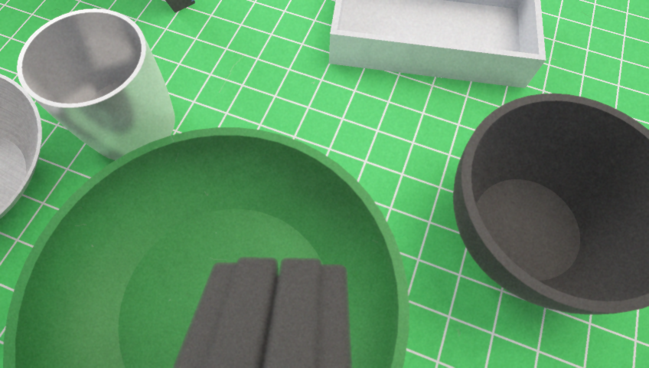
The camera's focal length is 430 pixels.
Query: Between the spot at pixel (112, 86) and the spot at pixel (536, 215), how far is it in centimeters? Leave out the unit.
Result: 22.5
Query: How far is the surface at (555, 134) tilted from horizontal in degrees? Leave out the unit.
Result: 72
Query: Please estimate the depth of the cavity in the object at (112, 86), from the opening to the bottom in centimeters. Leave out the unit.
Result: 4.4
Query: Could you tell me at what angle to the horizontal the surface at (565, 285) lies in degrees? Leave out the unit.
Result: 56
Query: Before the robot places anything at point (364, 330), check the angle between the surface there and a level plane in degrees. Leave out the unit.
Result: 39
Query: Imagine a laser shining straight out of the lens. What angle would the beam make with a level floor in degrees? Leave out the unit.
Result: 66
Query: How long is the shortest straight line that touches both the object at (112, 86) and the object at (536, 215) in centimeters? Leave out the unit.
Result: 13.6
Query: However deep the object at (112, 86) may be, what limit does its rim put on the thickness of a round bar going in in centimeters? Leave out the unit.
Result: 4.8
